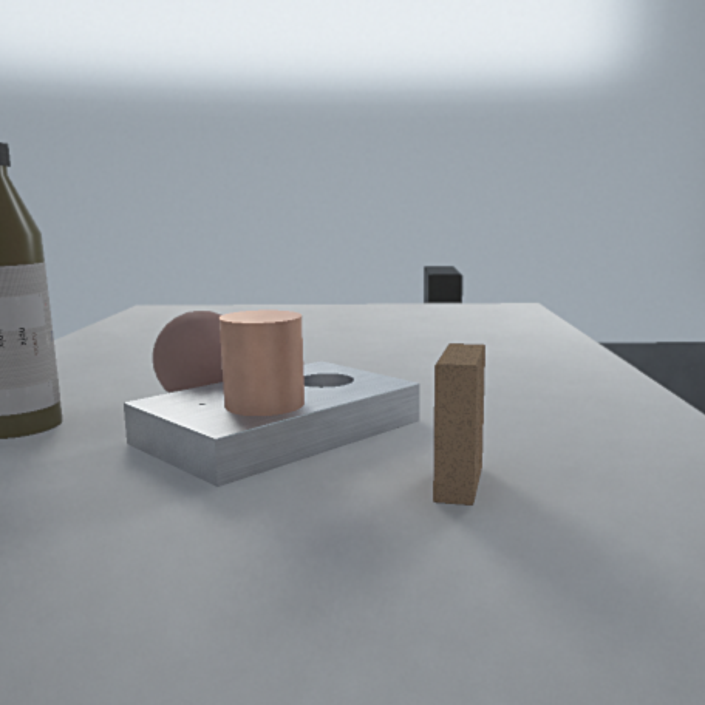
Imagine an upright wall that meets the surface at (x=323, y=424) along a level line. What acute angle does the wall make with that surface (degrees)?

0

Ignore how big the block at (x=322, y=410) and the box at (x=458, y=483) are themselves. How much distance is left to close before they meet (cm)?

6.5

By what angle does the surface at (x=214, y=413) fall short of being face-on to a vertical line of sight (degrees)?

0

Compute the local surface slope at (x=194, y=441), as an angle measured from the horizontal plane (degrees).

89

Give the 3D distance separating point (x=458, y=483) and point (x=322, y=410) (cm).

10.3

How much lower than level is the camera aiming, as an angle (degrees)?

12

